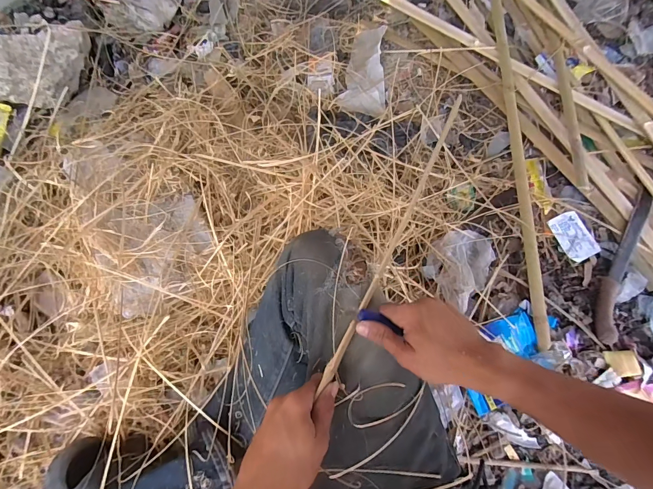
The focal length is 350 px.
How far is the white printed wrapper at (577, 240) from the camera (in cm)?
78.7
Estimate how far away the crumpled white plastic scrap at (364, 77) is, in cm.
88.6
